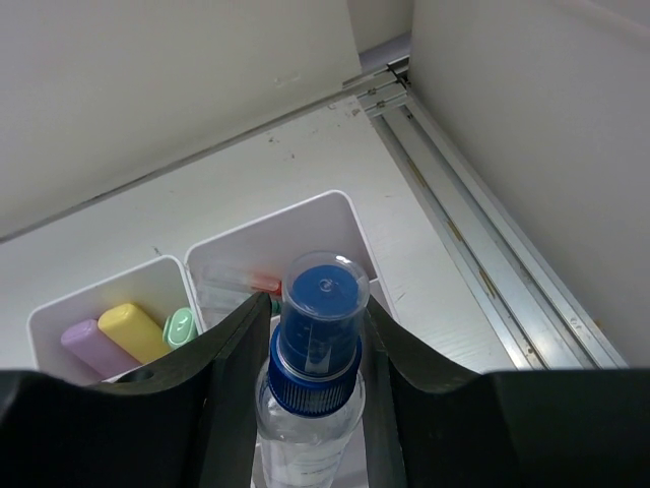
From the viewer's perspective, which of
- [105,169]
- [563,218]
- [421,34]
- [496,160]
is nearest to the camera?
[563,218]

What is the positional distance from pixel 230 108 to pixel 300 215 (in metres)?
0.319

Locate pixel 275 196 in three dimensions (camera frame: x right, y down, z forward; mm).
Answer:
(-53, -51, 413)

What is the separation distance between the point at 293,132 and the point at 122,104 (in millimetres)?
190

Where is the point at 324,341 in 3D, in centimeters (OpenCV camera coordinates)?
(-0.1, 2.4, 10.2)

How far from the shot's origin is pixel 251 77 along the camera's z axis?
0.459 metres

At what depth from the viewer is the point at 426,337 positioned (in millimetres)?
293

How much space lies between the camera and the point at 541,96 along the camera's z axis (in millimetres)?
290

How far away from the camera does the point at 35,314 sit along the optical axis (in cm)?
22.3

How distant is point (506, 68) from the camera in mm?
320

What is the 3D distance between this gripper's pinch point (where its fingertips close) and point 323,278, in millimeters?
44

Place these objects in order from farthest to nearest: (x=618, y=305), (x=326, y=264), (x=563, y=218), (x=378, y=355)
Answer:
(x=563, y=218) > (x=618, y=305) > (x=326, y=264) > (x=378, y=355)

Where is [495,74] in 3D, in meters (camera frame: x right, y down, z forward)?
(0.143, -0.146, 0.338)

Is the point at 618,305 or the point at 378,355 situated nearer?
the point at 378,355

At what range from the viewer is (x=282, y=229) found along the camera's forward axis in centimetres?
22.0

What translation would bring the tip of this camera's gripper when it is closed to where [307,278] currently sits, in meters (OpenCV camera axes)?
(0.000, -0.011, -0.043)

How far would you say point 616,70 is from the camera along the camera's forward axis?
226 millimetres

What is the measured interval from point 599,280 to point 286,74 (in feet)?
1.239

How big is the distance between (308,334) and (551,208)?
0.924 feet

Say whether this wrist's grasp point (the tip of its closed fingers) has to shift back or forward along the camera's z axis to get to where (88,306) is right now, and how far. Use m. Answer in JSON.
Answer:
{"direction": "forward", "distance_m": 0.080}

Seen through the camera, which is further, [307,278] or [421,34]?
[421,34]

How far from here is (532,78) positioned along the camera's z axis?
0.963 ft

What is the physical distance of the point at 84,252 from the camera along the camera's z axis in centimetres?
44.5

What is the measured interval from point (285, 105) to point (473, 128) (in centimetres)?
22.9

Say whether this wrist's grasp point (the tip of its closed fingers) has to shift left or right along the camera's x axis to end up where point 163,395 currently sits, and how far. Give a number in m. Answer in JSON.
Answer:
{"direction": "left", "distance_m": 0.017}

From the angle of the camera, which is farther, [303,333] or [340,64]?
[340,64]

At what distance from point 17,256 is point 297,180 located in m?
0.352
